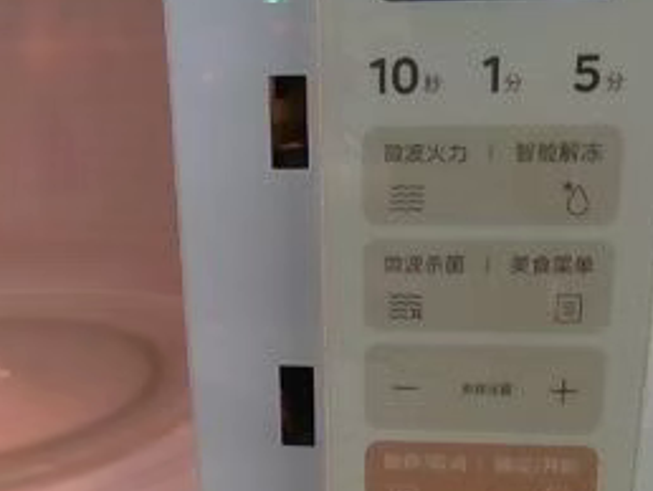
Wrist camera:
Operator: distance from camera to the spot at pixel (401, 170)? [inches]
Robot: Approximately 9.3 in
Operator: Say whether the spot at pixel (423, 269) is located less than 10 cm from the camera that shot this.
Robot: No
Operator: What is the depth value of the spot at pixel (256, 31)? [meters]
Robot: Approximately 0.232 m
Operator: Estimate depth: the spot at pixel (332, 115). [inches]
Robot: Approximately 9.2 in
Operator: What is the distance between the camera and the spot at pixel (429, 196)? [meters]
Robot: Approximately 0.236 m
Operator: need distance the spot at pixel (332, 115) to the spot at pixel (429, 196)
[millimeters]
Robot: Approximately 29 mm
